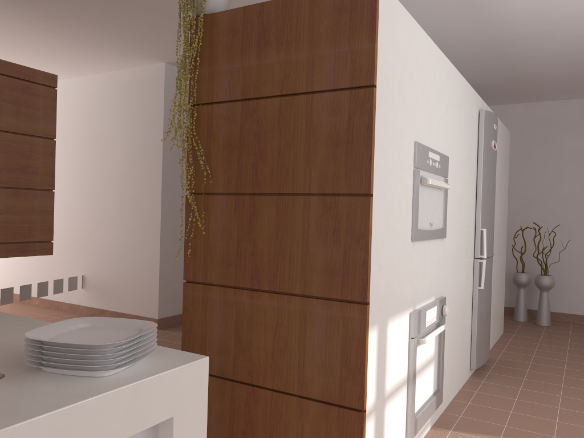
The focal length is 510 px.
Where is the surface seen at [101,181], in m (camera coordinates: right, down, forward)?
(-1.94, -0.38, 5.15)

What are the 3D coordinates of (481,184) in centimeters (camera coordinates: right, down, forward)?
(133, -24, 357)

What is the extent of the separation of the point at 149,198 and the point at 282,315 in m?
3.12

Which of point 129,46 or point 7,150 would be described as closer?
point 7,150

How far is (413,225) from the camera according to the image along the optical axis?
230 centimetres

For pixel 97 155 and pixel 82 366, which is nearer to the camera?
pixel 82 366

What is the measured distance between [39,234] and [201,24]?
187cm

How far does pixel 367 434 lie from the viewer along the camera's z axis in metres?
1.90

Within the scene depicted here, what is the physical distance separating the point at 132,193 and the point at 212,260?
118 inches

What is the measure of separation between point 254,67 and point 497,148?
2.96 meters

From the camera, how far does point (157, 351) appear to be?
1.16 meters

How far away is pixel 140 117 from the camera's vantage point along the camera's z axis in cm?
488

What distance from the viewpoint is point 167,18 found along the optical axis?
363 centimetres

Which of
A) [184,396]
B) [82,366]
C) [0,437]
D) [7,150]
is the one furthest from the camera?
[7,150]

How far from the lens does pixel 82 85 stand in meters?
5.31

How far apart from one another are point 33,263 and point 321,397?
4.84m

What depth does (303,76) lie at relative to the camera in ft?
6.57

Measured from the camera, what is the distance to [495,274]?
448cm

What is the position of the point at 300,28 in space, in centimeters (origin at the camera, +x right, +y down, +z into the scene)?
(4, -76, 201)

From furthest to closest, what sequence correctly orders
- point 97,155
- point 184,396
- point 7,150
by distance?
point 97,155, point 7,150, point 184,396

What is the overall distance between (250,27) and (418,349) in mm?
1660

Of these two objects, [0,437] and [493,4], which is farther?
[493,4]

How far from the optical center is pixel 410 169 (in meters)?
2.26
